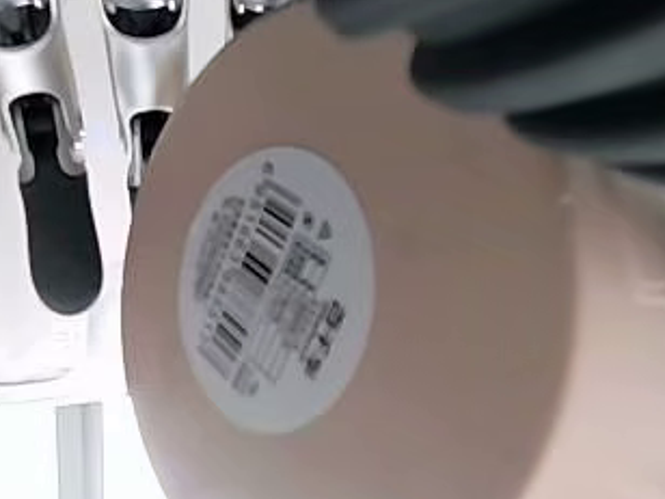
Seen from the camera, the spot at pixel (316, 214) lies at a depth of 3.8in.
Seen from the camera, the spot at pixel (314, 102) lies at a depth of 3.7in.
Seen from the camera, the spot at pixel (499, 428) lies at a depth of 3.4in.
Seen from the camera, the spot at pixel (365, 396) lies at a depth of 3.7in.
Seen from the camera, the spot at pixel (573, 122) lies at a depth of 2.8in.
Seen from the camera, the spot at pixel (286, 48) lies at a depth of 3.9in.
